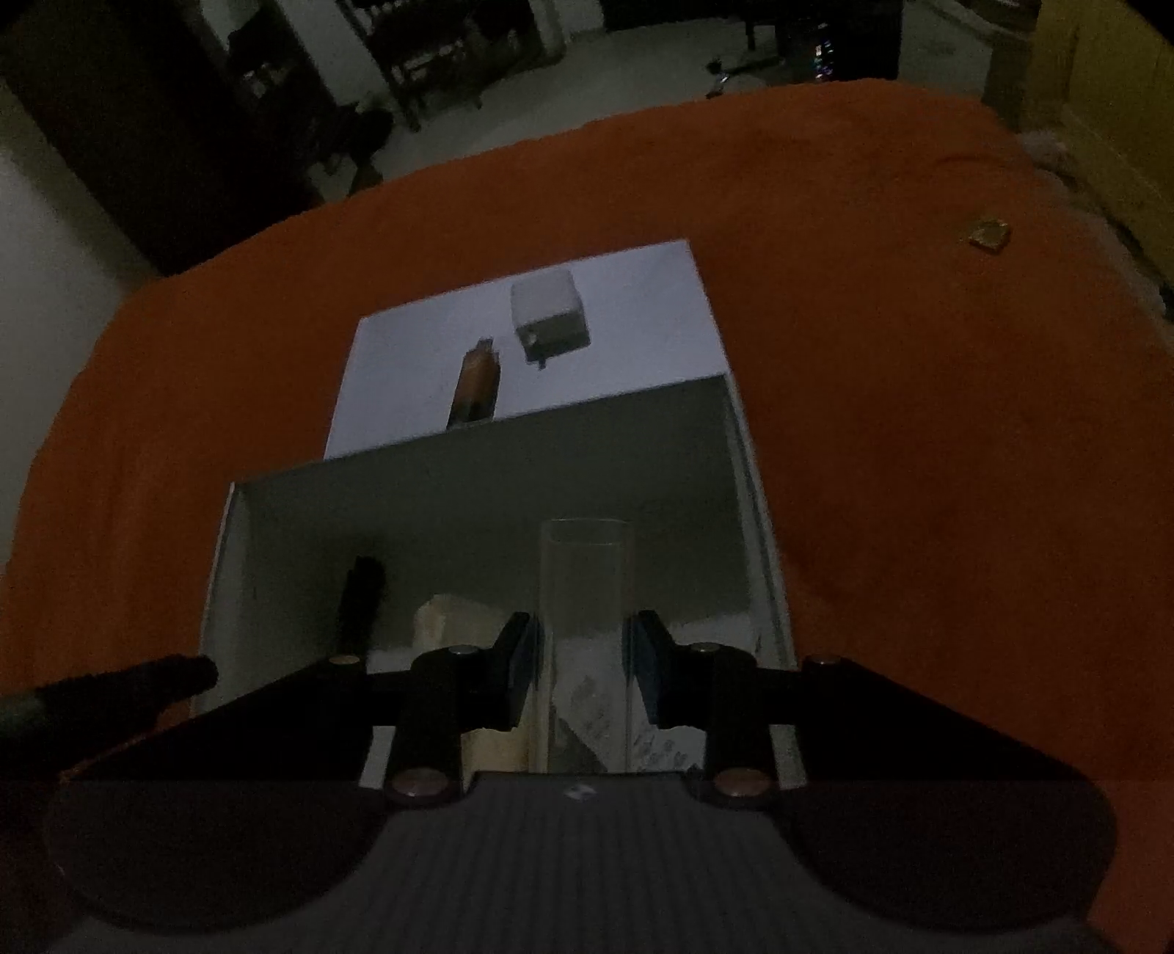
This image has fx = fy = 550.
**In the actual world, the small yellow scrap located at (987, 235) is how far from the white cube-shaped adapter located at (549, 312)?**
I get 493 millimeters.

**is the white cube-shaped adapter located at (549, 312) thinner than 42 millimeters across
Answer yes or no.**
No

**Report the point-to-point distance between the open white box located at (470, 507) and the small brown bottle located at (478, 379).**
Looks like 112 millimeters.

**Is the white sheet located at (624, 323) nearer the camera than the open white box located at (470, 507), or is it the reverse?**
It looks like the open white box is nearer.

